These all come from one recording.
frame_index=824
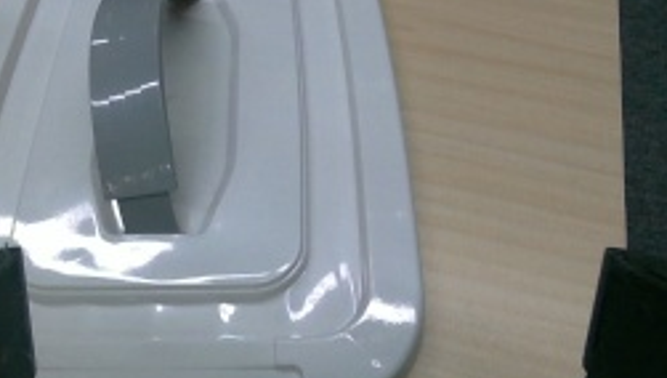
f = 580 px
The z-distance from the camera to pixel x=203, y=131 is 21 cm.
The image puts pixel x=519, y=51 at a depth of 26 cm.
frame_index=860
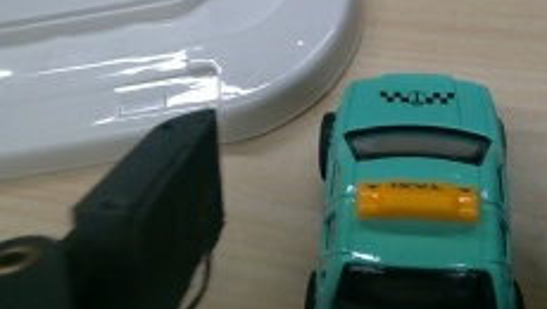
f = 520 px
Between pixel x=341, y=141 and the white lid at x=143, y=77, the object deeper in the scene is the white lid at x=143, y=77.
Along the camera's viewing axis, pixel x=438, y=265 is 9 cm out.
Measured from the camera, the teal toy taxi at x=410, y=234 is 9 cm away.
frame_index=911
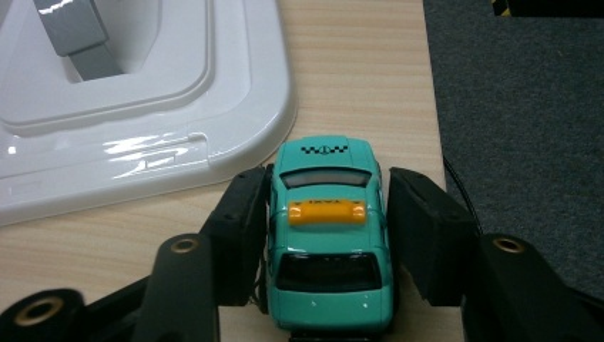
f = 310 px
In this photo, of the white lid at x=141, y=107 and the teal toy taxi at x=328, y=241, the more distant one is the white lid.
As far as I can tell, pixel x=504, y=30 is 102 cm from the camera.
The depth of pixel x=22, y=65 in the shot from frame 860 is 15 cm.
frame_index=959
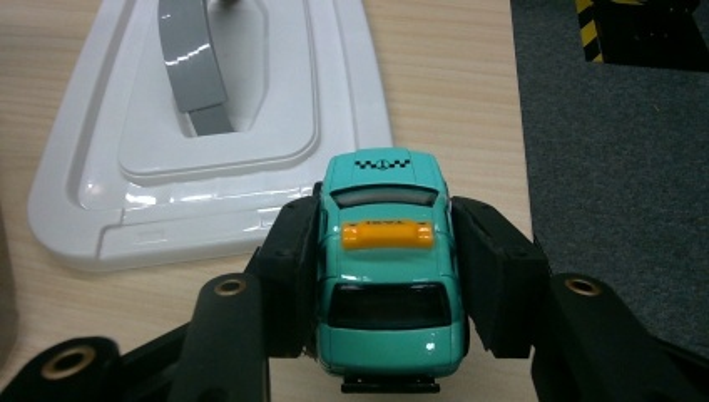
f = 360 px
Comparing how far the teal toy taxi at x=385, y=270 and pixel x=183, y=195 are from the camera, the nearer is the teal toy taxi at x=385, y=270.
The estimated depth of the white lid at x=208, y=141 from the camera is 18 cm.
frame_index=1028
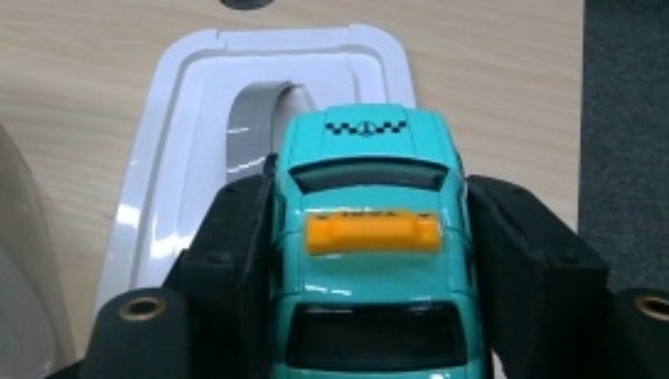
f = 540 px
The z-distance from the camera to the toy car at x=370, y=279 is 8 cm.
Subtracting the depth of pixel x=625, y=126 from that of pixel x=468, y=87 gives -78 cm.
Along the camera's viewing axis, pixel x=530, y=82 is 35 cm out.
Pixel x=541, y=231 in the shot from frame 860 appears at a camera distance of 11 cm.
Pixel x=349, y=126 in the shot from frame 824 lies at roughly 22 cm from the camera.
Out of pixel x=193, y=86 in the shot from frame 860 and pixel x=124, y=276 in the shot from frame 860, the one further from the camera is pixel x=193, y=86 in the shot from frame 860.
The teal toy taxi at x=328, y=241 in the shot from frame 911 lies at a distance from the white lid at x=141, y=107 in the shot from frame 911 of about 10 cm.
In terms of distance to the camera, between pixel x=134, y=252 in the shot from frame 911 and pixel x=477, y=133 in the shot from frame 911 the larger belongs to pixel x=477, y=133 in the shot from frame 911.
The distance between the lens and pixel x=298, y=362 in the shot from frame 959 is 14 cm.
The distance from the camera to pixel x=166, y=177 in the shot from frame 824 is 18 cm.
